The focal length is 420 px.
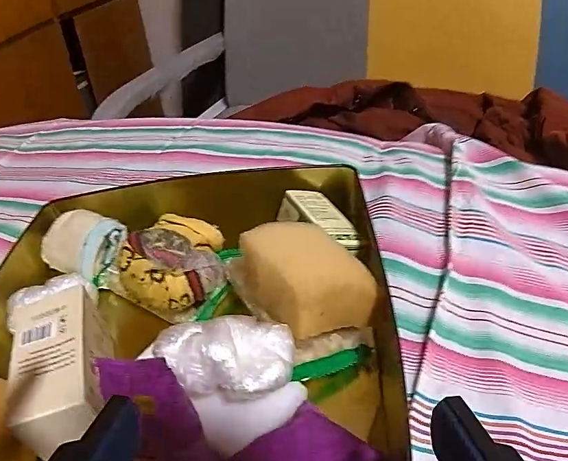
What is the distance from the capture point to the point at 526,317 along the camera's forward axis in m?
0.255

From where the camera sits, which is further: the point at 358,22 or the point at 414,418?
the point at 358,22

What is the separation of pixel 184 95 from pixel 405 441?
4.129 feet

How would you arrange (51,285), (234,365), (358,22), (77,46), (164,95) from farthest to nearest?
(164,95)
(77,46)
(358,22)
(51,285)
(234,365)

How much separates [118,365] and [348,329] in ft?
0.418

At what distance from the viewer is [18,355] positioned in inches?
7.74

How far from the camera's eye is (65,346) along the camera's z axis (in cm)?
20.0

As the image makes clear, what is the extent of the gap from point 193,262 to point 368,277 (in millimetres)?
102

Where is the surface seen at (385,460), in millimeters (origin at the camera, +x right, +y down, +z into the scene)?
(52, 115, 187)

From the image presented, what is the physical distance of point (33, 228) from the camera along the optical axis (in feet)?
1.039

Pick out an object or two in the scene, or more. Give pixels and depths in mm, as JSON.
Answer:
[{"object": "spongy yellow block", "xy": [307, 276], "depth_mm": 212}]

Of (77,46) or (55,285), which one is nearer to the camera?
(55,285)

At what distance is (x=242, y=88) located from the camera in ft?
3.483

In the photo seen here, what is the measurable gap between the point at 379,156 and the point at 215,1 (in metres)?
0.872

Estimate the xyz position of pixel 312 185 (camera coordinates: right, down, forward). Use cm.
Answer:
(2.2, -3.5, 32.4)

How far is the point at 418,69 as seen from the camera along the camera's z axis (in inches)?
33.59

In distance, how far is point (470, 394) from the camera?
21.5 cm

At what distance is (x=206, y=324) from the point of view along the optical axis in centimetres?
20.3
